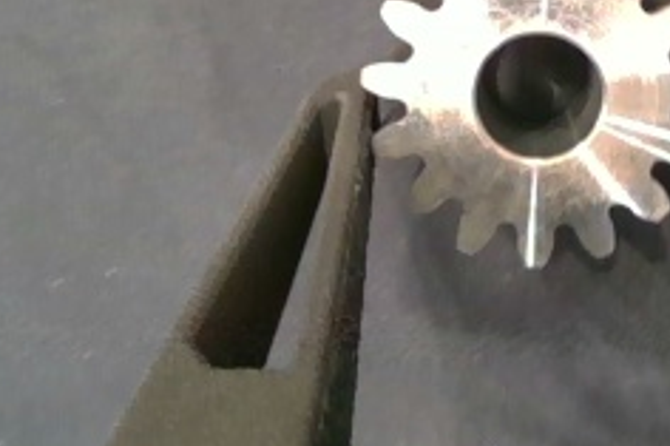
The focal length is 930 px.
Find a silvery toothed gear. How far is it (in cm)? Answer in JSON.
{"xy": [540, 83], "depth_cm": 12.5}
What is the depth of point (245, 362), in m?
0.087
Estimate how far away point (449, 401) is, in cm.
14.7
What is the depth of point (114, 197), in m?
0.145
